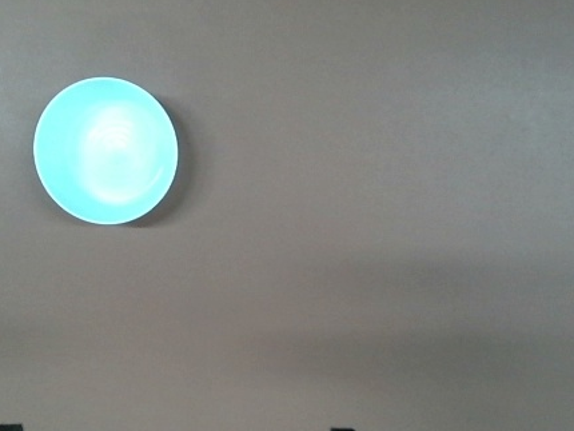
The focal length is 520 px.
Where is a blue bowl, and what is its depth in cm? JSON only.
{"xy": [106, 150], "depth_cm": 46.9}
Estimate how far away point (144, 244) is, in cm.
48.5
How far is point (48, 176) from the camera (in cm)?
44.9
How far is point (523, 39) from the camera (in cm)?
44.5
